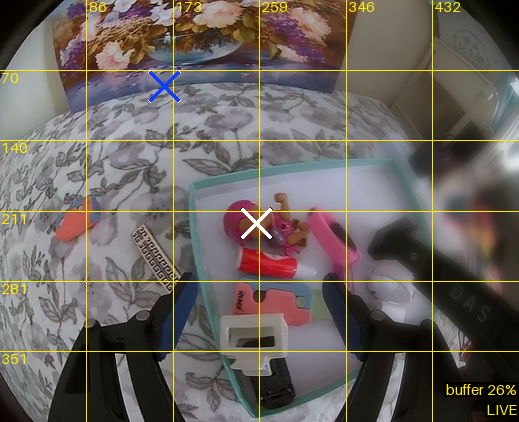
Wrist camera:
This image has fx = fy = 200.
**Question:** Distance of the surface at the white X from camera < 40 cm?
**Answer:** Yep.

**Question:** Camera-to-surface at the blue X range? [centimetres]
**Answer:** 28.3

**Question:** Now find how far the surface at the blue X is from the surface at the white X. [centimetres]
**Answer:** 33.8

